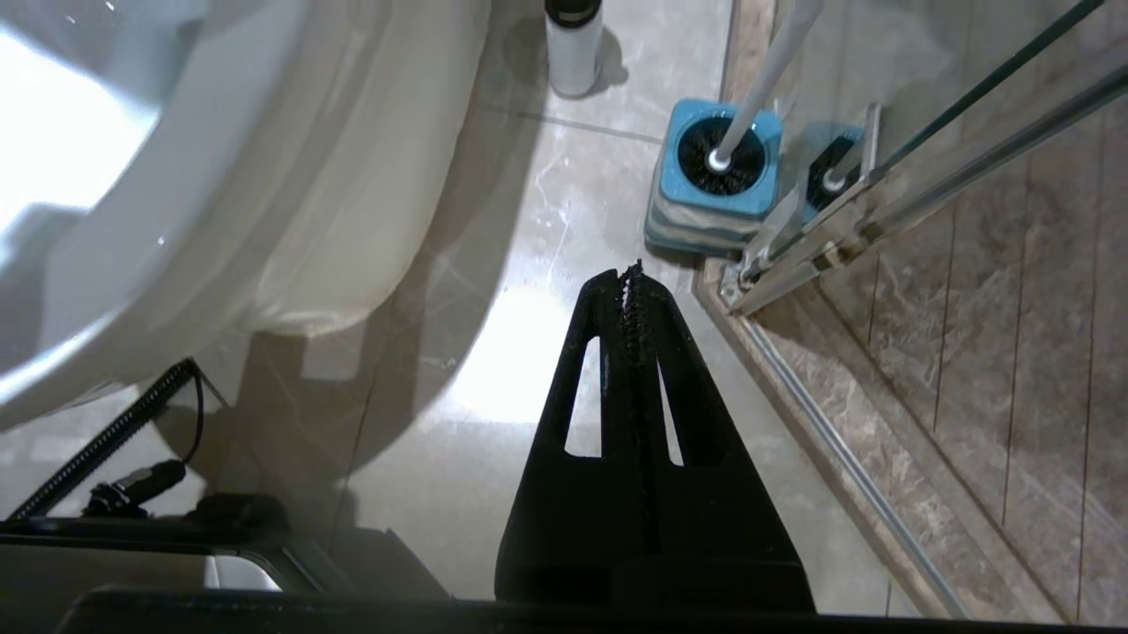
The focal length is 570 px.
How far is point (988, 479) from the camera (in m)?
0.56
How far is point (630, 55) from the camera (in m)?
0.68
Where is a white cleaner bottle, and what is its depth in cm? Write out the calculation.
Location: (561, 36)
Edges: (547, 48), (600, 48)
Span in the image = 600 - 547 = 53 px
Physical span: about 5.5 cm
Distance = focal length * physical span / span in the image = 570 * 5.5 / 53 = 59.2 cm
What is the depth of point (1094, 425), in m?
0.57
